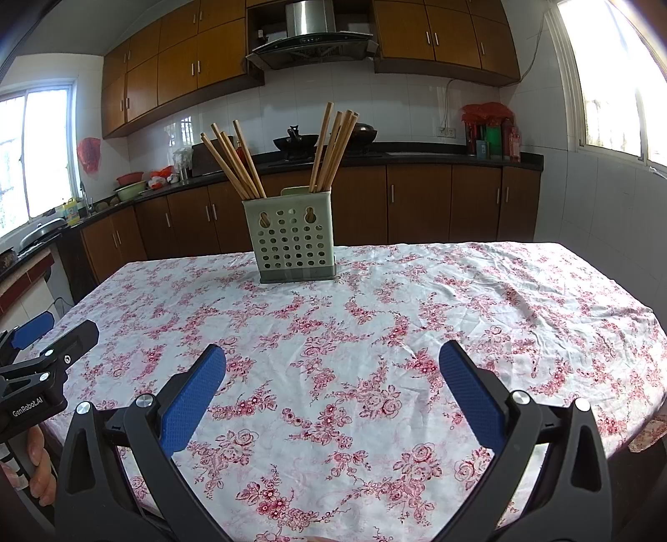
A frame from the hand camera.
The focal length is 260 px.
Input: Which is closer: the holder at pixel x=294, y=240, the spot at pixel x=254, y=391?
Output: The spot at pixel x=254, y=391
Input: How far away from the viewer does the spot at pixel x=333, y=351 sit?
Output: 11 inches
Input: Estimate the distance from the camera to the spot at pixel x=211, y=184.
Output: 58 inches
Input: The spot at pixel x=340, y=409 is how far from the camera?
Output: 8 inches
Input: Is the spot at pixel x=349, y=135 farther from the camera than the spot at pixel x=161, y=150, or is it the other way around?
Output: The spot at pixel x=161, y=150
Input: Taking 30 inches as the threshold, is the spot at pixel x=163, y=85 beyond it from the camera? True or false?
Output: True
Input: Distance from the holder at pixel x=294, y=240 to the spot at pixel x=211, y=184?
Output: 55 inches
